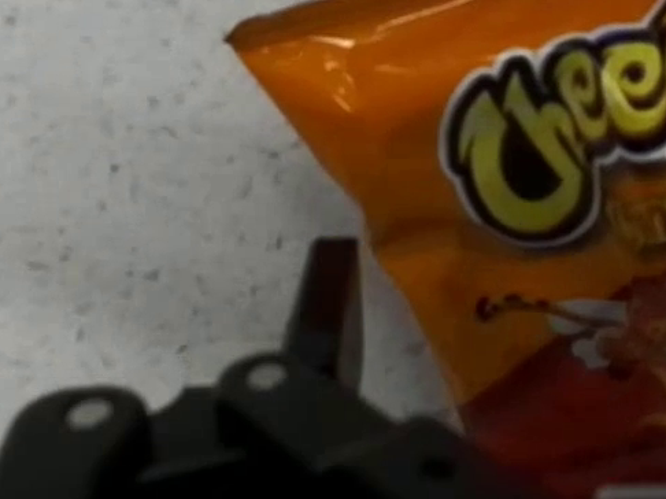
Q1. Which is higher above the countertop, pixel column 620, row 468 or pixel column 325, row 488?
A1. Pixel column 325, row 488.

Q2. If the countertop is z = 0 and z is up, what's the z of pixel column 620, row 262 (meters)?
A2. Around 0.034 meters.

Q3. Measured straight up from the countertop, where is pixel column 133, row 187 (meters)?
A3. Around 0.000 meters.

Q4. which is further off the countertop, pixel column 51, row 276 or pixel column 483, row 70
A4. Pixel column 483, row 70.

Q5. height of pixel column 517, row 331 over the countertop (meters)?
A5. Around 0.024 meters.

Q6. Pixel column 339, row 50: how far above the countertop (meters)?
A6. Around 0.023 meters.

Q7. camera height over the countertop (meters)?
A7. Around 0.191 meters.

